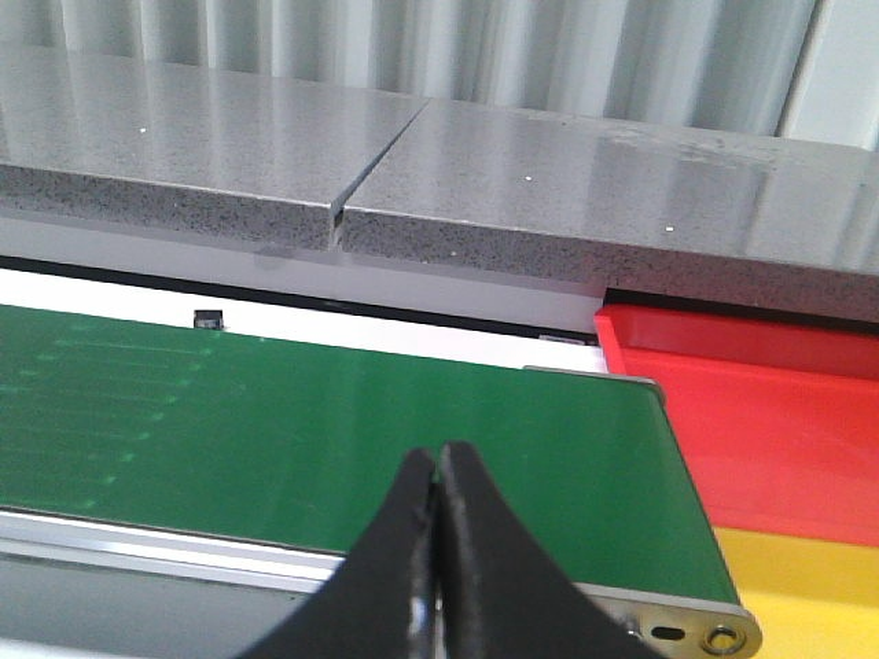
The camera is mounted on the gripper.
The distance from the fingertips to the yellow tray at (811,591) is 304 mm.
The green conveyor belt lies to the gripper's left.
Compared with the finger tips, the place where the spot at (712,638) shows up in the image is lower.
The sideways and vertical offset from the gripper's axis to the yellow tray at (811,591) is 181 mm to the right and 175 mm down.
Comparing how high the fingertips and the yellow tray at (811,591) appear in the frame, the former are higher.
